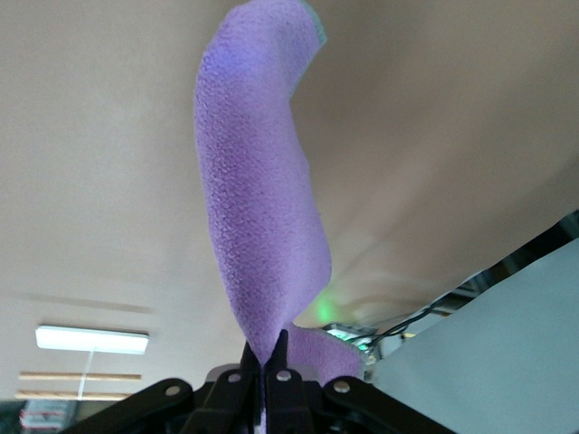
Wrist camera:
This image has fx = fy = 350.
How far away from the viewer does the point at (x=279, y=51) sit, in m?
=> 0.136 meters.
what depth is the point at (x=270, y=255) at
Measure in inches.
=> 5.1 inches.
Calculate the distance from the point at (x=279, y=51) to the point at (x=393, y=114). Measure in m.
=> 0.354 meters.
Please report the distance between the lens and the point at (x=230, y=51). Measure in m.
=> 0.126 meters.
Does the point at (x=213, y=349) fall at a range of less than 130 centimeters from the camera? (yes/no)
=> Yes.
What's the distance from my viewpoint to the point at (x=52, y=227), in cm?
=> 53.9 centimeters.
